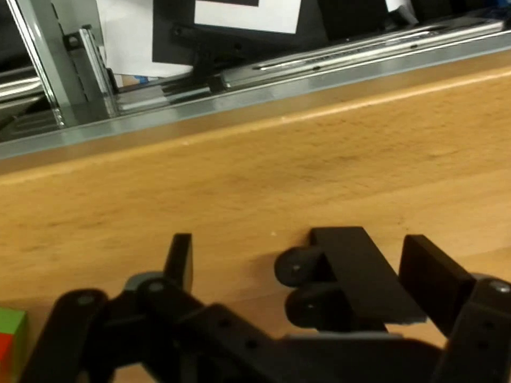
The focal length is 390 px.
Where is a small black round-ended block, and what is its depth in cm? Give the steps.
Pixel: (297, 261)
Opposite edges: (274, 266), (316, 266)
Span in pixels = 316 - 274 = 42 px
Physical span ≈ 2.3 cm
Depth = focal length · physical span / span in pixels = 390 · 2.3 / 42 = 21.4 cm
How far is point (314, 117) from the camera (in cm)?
20.2
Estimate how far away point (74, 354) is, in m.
0.087
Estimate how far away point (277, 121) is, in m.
0.203
